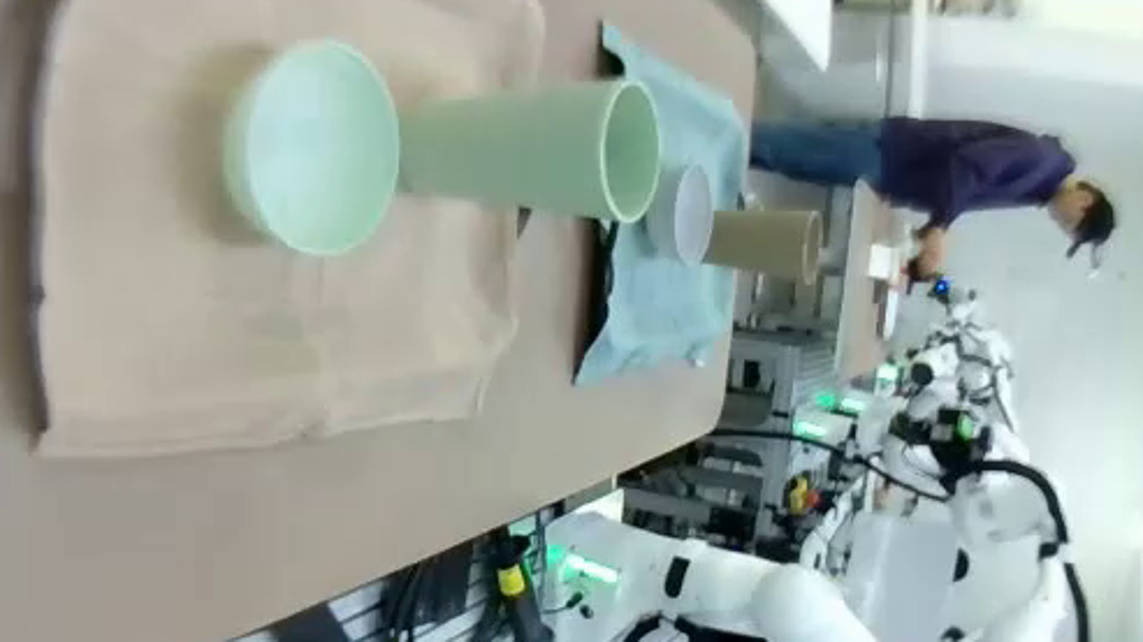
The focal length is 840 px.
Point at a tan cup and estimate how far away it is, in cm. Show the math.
Position in the image: (777, 244)
Endpoints: (760, 271), (772, 212)
Apparent size = √((772 - 760)² + (271 - 212)²) = 60 px
Physical size ≈ 7.4 cm
Distance from the camera = focal length · physical size / apparent size = 840 · 7.4 / 60 = 103.6 cm
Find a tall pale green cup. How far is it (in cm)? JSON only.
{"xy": [562, 147], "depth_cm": 51.4}
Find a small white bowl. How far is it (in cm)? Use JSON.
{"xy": [680, 216], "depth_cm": 94.6}
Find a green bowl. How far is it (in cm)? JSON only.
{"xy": [314, 123], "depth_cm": 47.7}
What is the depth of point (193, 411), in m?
0.470
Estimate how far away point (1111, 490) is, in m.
4.583
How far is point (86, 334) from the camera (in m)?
0.381
